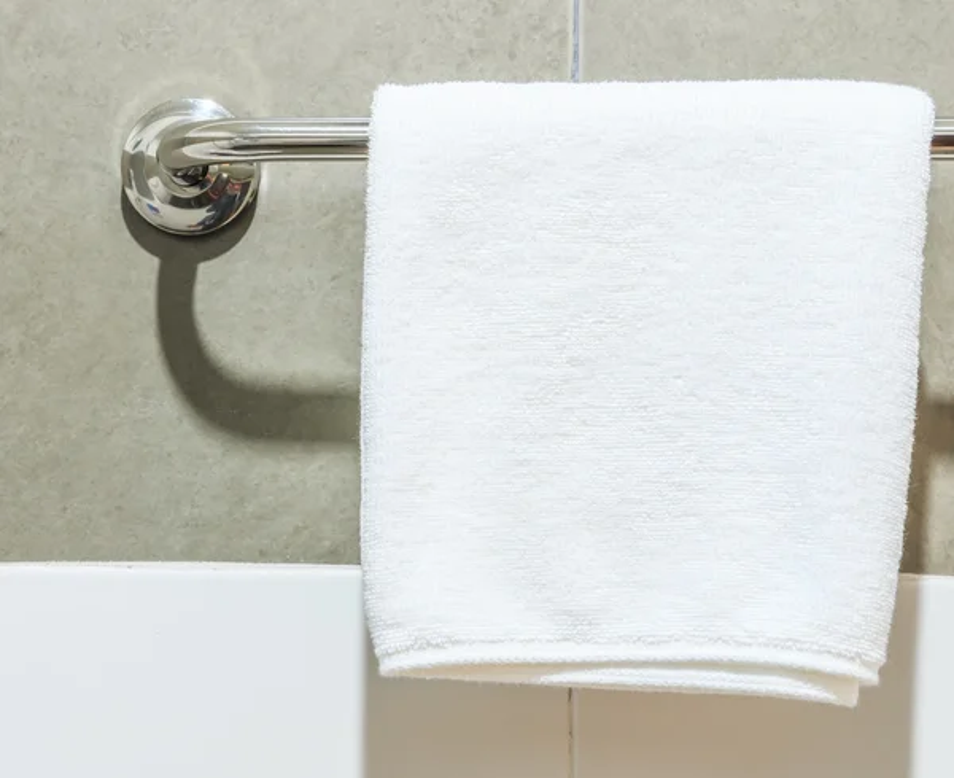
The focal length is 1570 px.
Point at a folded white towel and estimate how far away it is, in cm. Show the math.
Position in the image: (643, 382)
Endpoints: (595, 683), (686, 86)
Apparent size = √((686 - 595)² + (683 - 86)²) = 604 px
Real size ≈ 29.0 cm
Depth = focal length · real size / apparent size = 1570 · 29.0 / 604 = 75.4 cm
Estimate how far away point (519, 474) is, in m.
0.759
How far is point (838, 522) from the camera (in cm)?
74.0
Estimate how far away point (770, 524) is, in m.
0.751
